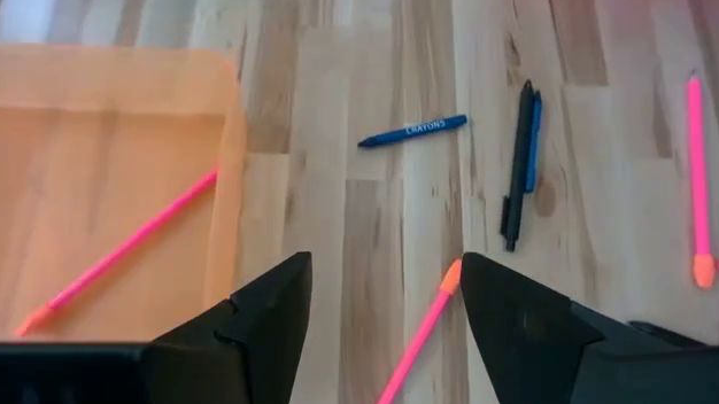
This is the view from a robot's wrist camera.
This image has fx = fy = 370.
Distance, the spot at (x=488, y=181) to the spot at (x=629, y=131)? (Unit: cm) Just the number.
13.4

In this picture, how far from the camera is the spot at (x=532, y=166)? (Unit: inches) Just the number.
11.4

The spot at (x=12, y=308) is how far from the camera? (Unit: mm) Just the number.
253

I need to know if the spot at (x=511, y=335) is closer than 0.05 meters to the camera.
No.

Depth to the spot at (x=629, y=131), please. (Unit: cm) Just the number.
30.9

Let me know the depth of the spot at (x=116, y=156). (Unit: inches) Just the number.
11.3

